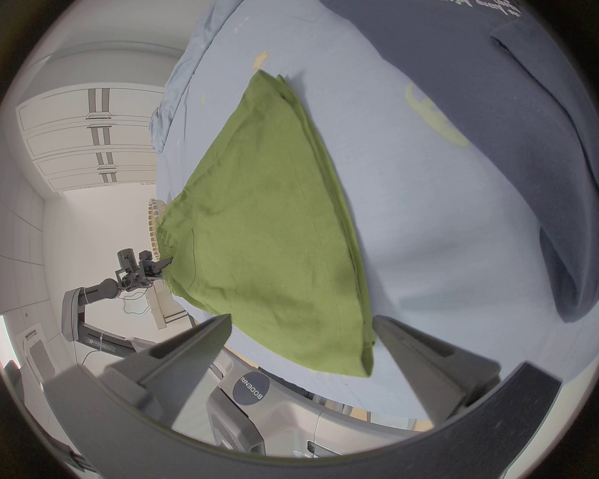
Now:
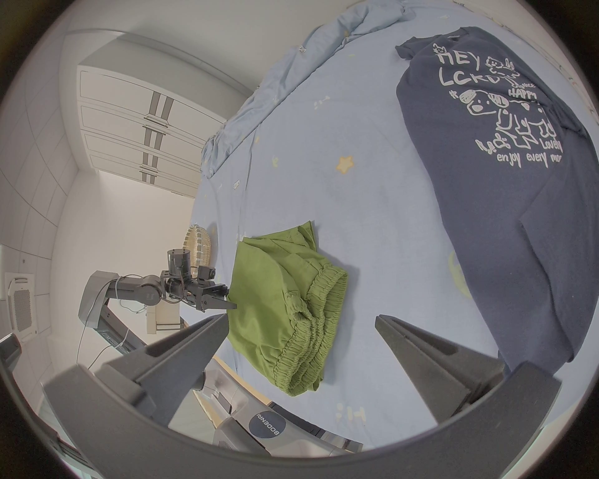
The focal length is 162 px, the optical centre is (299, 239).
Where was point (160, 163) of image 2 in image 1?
[115, 157]
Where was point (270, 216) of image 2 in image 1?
[202, 153]
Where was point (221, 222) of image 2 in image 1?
[173, 187]
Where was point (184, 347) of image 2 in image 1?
on the gripper
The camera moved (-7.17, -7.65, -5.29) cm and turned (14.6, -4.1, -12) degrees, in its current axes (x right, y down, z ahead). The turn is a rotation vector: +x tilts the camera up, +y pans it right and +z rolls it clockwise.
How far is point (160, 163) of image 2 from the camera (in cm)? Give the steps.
Match in image 1: (115, 157)
Lens distortion: too large to triangulate
Depth ≈ 137.0 cm
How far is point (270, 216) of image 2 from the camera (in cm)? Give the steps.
Match in image 1: (202, 153)
Lens distortion: too large to triangulate
Depth ≈ 36.8 cm
